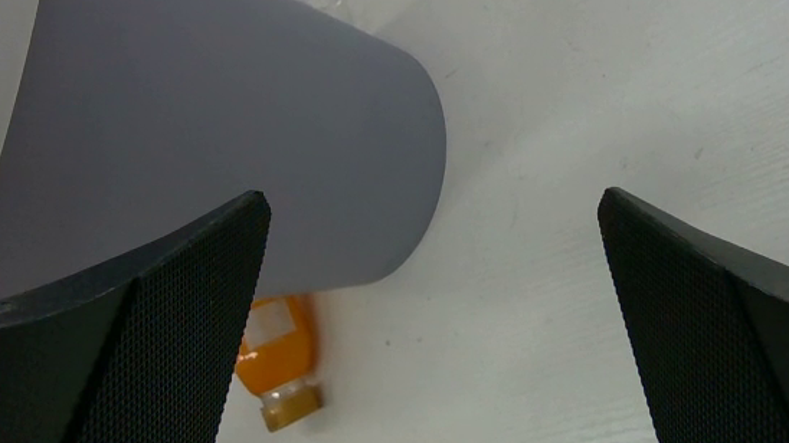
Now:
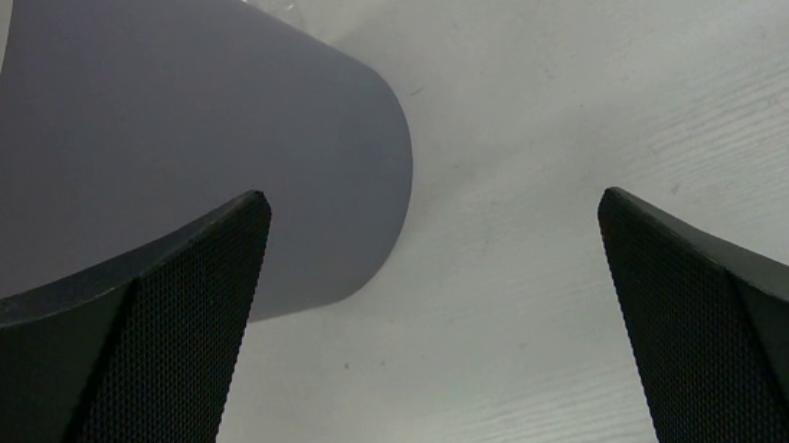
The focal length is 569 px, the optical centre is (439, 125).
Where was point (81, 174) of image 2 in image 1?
[107, 136]
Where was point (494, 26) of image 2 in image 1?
[520, 4]
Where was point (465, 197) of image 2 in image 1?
[494, 174]
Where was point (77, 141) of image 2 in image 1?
[102, 106]
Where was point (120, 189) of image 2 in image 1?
[144, 151]
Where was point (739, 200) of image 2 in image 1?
[765, 162]
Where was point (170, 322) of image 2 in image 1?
on the gripper
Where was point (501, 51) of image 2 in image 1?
[527, 27]
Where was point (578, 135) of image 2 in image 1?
[600, 106]
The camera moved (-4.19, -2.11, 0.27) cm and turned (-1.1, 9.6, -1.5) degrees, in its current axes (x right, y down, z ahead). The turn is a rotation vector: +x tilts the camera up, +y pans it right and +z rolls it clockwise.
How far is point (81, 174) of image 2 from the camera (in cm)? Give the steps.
In image 1: (107, 136)
Lens distortion: small
With the camera's turn undone = (107, 136) rotated by (1.1, -9.6, 1.5) degrees = (-36, 115)
Shift in x = -36 - 81 = -117 px
Pixels from centre = -36 - 439 = -475 px
Depth = (focal length · move right - pixels from centre · move ahead) / shift = (569 · (-4.19) - (-475) · 0.27) / (-117) = (-2384.11 - (-128.25)) / (-117) = -2255.86 / (-117) = 19.3 cm
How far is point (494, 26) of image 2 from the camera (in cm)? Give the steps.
In image 1: (520, 4)
Lens distortion: small
With the camera's turn undone = (520, 4) rotated by (1.1, -9.6, 1.5) degrees = (428, -5)
Shift in x = 428 - 494 = -66 px
Pixels from centre = 428 - 439 = -11 px
Depth = (focal length · move right - pixels from centre · move ahead) / shift = (569 · (-4.19) - (-11) · 0.27) / (-66) = (-2384.11 - (-2.97)) / (-66) = -2381.14 / (-66) = 36.1 cm
